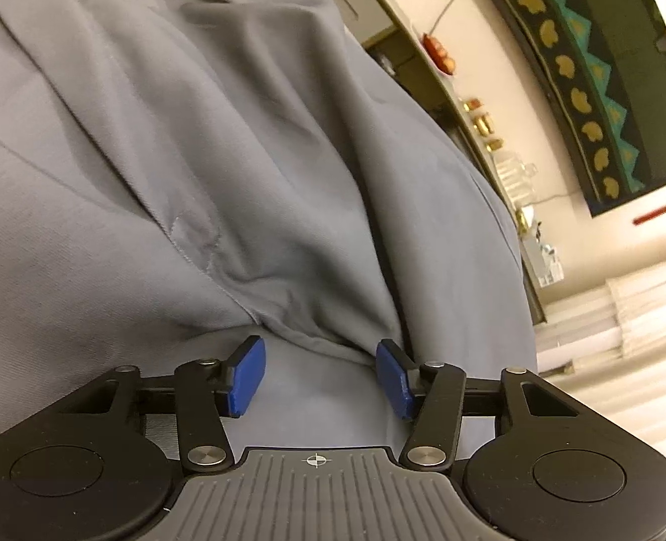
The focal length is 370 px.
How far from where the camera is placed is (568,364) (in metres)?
1.958

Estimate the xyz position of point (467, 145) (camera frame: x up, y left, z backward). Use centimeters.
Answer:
(55.6, -60.8, -153.0)

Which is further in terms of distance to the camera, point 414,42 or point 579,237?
point 579,237

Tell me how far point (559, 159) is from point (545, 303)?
994 mm

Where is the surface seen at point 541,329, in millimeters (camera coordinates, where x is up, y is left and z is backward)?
(-360, -1264, -1989)

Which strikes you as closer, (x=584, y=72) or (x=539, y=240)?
(x=584, y=72)

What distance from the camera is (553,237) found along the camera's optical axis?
6.551ft

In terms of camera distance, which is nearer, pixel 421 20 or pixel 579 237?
pixel 421 20

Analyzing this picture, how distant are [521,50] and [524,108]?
315 mm

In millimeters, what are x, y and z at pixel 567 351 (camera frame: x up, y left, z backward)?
(-499, -1437, -1906)

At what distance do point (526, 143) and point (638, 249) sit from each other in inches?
43.62

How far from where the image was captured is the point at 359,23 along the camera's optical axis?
1.322 meters

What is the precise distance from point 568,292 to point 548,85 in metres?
1.370

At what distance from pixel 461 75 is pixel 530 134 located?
486 mm

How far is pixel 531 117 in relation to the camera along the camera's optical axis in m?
1.639

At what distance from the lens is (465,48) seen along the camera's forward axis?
1540 mm

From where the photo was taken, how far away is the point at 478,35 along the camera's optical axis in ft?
4.841

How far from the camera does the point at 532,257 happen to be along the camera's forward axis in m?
1.982

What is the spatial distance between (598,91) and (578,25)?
348mm

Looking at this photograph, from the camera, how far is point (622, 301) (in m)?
1.682

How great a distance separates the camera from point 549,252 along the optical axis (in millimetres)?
1999
